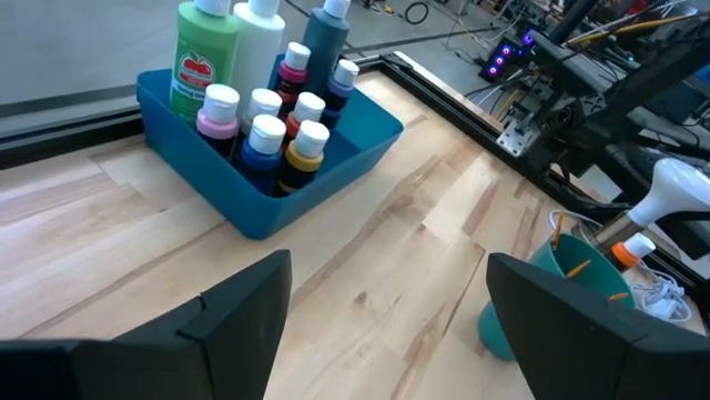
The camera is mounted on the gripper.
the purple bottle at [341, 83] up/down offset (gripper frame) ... up by 4.3 cm
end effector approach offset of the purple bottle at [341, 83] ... 37.4 cm
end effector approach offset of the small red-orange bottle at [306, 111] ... 25.2 cm
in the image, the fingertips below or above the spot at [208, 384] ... above
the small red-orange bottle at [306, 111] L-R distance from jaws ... left by 5.9 cm
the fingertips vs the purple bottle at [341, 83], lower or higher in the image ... lower
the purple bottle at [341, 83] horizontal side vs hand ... left
